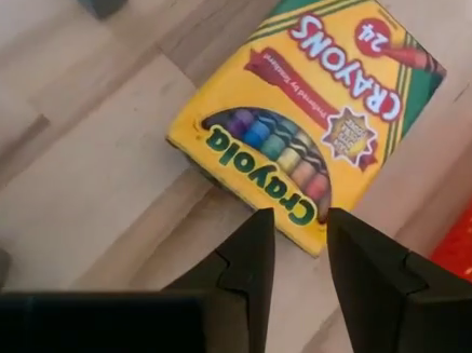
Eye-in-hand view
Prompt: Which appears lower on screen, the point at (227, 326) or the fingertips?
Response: the point at (227, 326)

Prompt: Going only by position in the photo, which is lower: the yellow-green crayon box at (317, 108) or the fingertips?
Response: the fingertips

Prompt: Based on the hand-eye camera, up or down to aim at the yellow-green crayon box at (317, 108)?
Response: up

